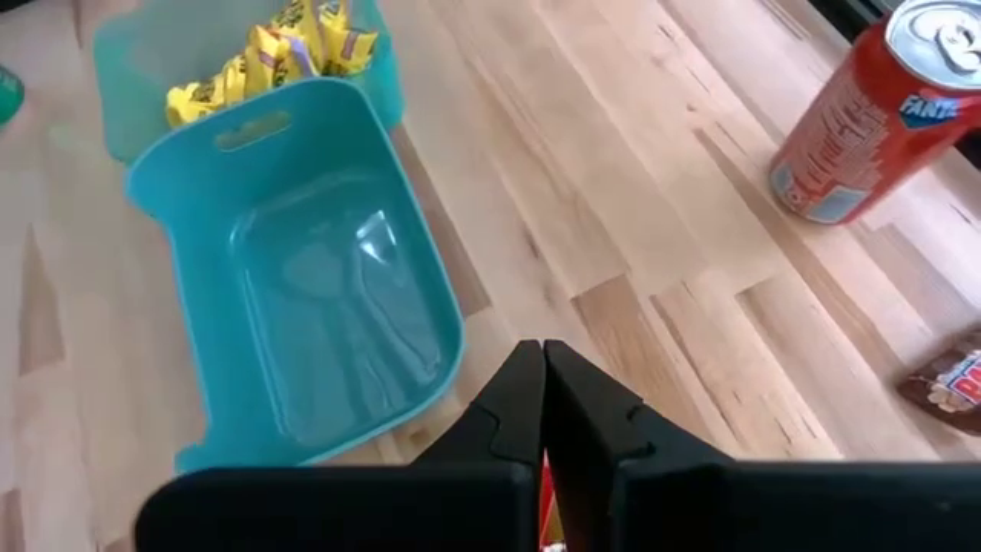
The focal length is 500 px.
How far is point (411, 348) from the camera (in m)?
0.307
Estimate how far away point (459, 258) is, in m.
0.328
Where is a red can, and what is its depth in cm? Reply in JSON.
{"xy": [871, 112], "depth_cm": 22.8}
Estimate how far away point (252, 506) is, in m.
0.035
